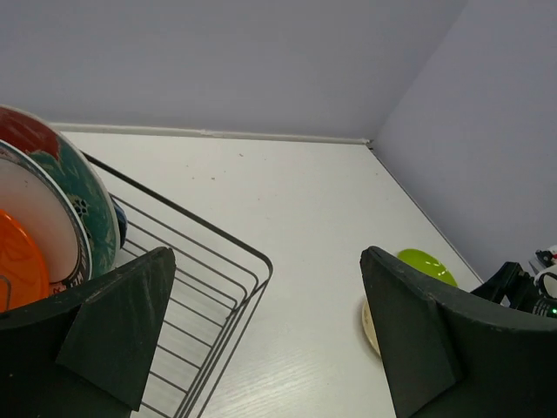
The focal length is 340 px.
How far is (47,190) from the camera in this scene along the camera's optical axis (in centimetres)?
31.8

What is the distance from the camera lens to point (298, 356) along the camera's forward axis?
478 millimetres

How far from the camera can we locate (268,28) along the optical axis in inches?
26.01

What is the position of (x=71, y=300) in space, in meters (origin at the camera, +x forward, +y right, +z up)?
(0.085, -0.053, -0.022)

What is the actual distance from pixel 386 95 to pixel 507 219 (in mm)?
452

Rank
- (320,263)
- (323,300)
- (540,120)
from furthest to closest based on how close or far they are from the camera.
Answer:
(540,120) → (320,263) → (323,300)

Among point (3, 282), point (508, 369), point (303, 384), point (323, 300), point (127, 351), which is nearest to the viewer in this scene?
point (508, 369)

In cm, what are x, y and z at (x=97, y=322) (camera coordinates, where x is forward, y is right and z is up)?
(8.7, -4.7, -2.8)

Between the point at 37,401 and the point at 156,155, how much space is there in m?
0.635

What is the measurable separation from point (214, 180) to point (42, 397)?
61.3cm

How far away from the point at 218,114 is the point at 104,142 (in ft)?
0.824

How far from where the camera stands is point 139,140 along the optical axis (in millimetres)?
666

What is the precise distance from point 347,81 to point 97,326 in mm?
878

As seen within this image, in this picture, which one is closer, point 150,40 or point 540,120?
point 150,40

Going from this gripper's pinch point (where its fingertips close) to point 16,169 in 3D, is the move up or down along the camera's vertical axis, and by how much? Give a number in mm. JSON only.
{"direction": "up", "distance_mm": 58}

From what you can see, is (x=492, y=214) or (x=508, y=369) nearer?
(x=508, y=369)

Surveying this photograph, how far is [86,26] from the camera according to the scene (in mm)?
533

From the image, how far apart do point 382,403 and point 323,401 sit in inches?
3.72

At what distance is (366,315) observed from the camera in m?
0.568

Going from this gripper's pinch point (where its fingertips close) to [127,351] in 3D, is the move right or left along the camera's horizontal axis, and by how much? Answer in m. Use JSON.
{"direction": "left", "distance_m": 0.041}

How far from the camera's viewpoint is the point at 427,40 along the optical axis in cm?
85.9

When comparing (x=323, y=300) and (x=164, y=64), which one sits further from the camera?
(x=164, y=64)

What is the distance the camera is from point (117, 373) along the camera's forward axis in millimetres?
97

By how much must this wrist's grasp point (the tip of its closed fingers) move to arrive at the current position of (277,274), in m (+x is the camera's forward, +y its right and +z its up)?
(0.417, 0.000, -0.085)

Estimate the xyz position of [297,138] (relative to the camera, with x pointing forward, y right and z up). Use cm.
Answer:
(91.5, 4.4, 20.1)

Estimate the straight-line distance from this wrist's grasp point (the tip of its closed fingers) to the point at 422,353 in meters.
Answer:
0.077

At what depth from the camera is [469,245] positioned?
85.8cm
